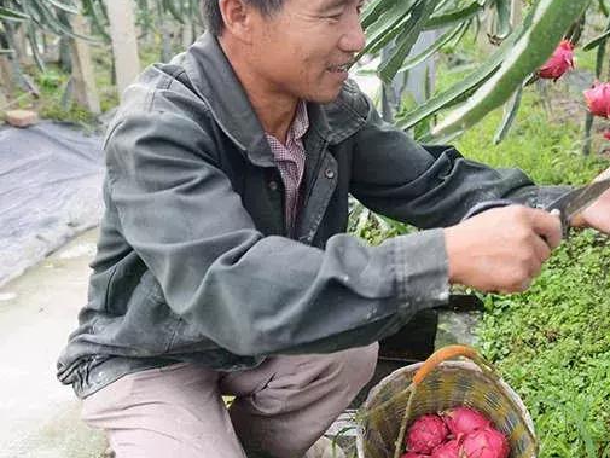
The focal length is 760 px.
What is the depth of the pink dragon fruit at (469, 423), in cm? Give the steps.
Edge pixels: (446, 427), (485, 415)
Real size ≈ 7.7 cm
Size in pixels = √((485 − 446)² + (427 − 415)²) = 41 px
Depth = focal length × real size ÷ size in pixels = 760 × 7.7 ÷ 41 = 142.7 cm
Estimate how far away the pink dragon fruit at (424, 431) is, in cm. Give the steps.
Edge pixels: (406, 434), (448, 434)
Real size ≈ 8.0 cm
Size in pixels = 448 − 406 = 42 px
Depth = focal length × real size ÷ size in pixels = 760 × 8.0 ÷ 42 = 144.8 cm
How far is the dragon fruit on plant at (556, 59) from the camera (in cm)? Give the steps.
Edge pixels: (570, 40), (539, 78)
Real size ≈ 10.2 cm
Size in pixels = √((570 − 539)² + (78 − 40)²) = 49 px
Depth = focal length × real size ÷ size in pixels = 760 × 10.2 ÷ 49 = 158.2 cm
